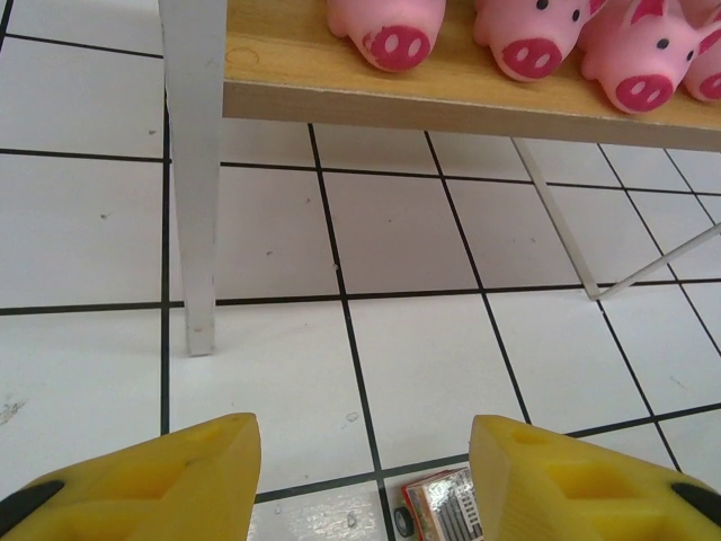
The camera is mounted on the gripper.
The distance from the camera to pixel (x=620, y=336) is 32.3 cm.
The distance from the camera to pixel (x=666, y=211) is 42.3 cm.
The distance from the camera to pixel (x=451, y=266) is 30.8 cm.
